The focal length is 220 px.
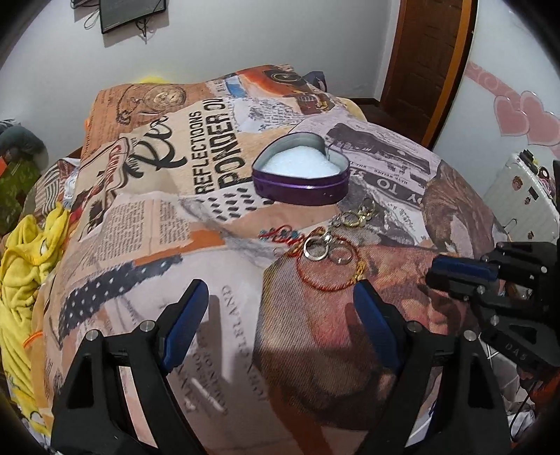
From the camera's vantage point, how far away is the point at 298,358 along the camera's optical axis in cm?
11.3

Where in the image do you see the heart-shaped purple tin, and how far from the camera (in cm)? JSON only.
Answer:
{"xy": [300, 174], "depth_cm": 21.6}

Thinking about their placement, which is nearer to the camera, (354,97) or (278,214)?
(278,214)

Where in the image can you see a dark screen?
(131,12)

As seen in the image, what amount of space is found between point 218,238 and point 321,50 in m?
1.804

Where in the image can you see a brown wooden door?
(426,63)

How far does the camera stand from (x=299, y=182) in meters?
0.198

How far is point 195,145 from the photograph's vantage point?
0.290 meters

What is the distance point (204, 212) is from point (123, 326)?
13.1 centimetres

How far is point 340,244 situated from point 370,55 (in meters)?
2.176

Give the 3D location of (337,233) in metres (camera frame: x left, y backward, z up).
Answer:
(-0.053, -0.196, -0.007)

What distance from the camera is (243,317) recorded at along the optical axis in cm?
12.7

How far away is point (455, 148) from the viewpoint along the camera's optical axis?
843 mm

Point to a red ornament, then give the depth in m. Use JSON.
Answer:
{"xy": [280, 233], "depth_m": 0.195}

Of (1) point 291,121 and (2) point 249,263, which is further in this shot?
(1) point 291,121

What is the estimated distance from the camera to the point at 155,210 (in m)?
0.182

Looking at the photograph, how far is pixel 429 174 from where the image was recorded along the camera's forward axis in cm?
24.6

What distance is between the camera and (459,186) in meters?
0.247

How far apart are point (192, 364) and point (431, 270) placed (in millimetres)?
180

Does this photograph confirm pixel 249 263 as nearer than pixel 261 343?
No

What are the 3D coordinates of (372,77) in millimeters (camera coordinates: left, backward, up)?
(-917, -1637, 1492)

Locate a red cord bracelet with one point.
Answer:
(329,265)
